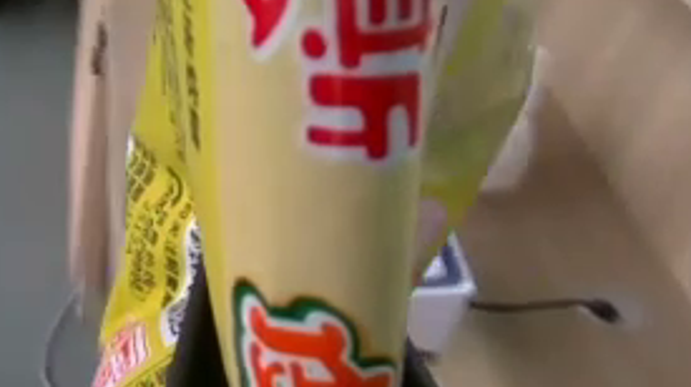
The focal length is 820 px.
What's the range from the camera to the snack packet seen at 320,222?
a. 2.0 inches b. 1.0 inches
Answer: a
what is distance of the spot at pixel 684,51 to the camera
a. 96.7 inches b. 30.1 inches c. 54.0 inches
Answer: b
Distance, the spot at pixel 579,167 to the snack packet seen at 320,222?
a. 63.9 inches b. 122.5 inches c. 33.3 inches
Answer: c
